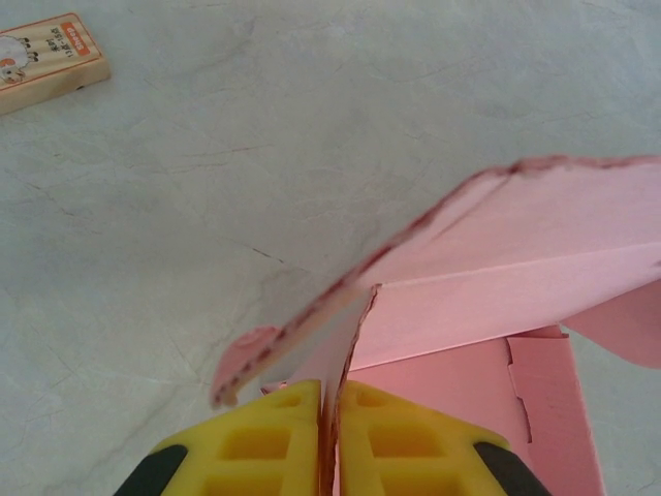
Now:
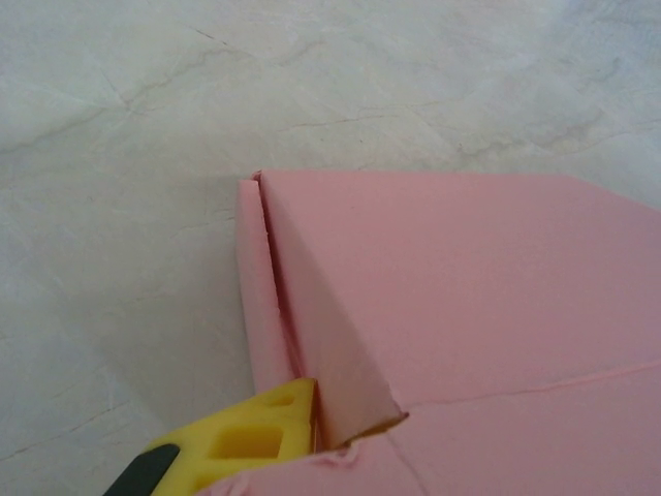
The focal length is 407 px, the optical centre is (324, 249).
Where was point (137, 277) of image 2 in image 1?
out of view
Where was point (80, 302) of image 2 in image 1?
out of view
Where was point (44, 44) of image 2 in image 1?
[112, 311]
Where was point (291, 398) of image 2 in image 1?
on the gripper
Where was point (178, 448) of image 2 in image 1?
on the gripper
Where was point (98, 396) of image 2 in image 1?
out of view
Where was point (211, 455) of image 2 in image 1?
on the gripper
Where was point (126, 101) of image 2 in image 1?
[196, 370]
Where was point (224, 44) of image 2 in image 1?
[281, 263]
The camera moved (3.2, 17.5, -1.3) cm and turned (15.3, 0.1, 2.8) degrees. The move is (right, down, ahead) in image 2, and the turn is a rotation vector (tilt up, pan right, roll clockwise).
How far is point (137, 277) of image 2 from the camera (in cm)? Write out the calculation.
In image 1: out of view, so can't triangulate
Depth: about 14.6 cm
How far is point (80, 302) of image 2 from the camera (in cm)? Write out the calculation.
In image 1: out of view, so can't triangulate
Depth: about 13.7 cm
